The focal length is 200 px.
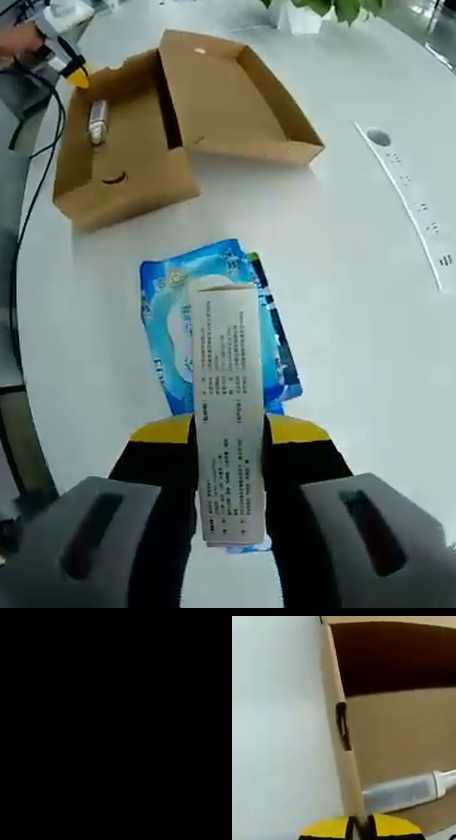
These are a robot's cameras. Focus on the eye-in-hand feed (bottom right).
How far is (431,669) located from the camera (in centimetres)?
20.3

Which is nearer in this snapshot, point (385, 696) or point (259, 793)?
point (259, 793)

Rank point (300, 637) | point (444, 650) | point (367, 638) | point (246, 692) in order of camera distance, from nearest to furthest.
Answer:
point (367, 638) → point (444, 650) → point (246, 692) → point (300, 637)

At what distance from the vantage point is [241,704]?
7.75 inches

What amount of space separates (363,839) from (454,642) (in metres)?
0.189

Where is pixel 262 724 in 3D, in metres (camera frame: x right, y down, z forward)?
(-0.085, -0.004, 0.195)

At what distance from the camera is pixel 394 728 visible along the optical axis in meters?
0.204

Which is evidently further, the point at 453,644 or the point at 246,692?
the point at 246,692

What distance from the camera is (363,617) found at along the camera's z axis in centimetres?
13.7

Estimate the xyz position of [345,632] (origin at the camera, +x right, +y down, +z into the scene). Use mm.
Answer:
(0, -72, 137)

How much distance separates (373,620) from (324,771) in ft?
0.467

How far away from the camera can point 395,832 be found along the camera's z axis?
0.083 meters

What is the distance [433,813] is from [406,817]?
0.022 meters

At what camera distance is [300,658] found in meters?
0.217

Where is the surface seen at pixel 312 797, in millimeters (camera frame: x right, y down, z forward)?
(-31, 67, 183)

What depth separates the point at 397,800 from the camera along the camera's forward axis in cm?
16.0

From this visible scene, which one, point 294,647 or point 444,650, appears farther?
point 294,647

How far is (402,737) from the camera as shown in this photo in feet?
0.665

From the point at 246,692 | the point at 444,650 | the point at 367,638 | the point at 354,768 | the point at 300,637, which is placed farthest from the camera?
the point at 300,637

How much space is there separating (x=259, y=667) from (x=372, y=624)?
0.464 ft

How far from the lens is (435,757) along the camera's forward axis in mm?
201

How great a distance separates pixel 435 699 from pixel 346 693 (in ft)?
0.355

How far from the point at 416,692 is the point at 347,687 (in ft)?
0.264
